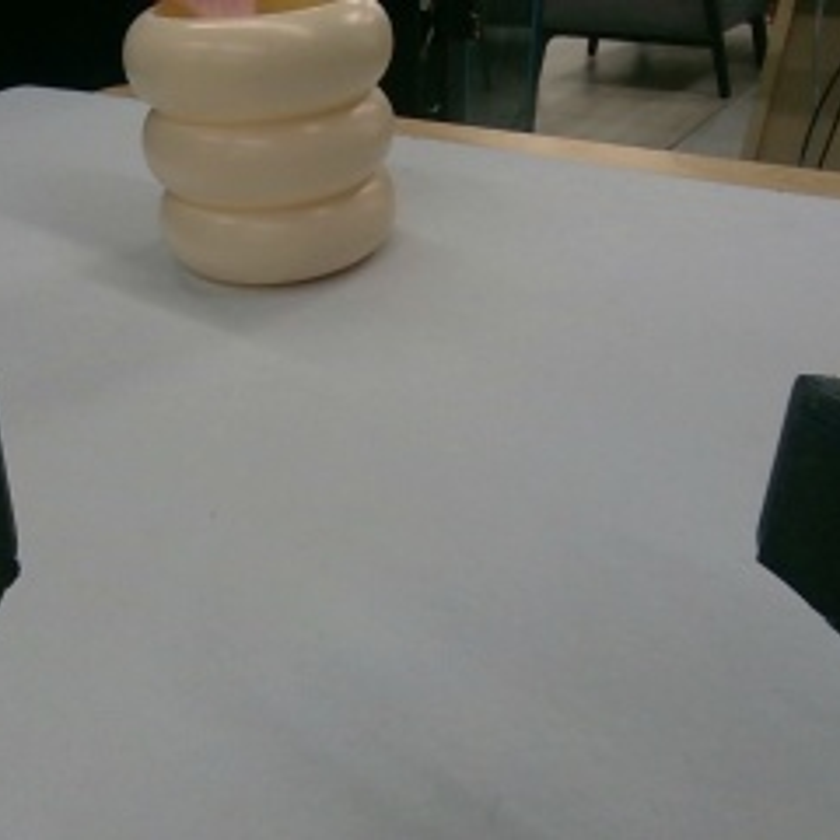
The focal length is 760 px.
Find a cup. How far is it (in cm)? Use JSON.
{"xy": [264, 134], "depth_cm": 27.6}
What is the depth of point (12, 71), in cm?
83.6
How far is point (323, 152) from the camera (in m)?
0.282
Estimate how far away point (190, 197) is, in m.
0.297
